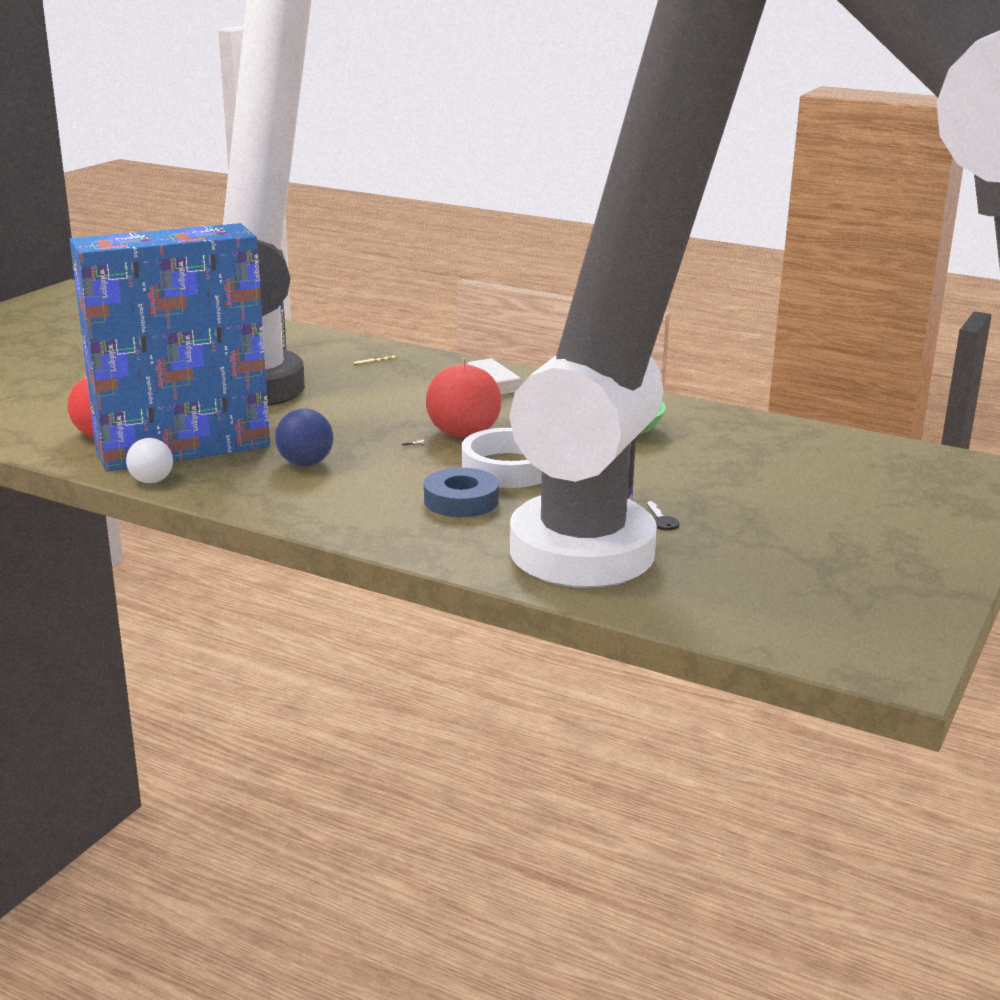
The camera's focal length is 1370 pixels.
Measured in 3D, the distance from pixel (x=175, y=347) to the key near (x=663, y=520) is 1.6 feet.
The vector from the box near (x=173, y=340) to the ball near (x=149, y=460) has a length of 0.4 feet.
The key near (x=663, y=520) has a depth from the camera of 4.1 feet.
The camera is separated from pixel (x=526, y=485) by 4.3 feet.
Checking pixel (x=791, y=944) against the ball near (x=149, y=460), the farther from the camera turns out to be pixel (x=791, y=944).
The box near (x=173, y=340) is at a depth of 4.3 feet.
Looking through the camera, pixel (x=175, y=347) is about 4.3 feet away.
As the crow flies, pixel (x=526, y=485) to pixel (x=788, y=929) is 3.6 feet.
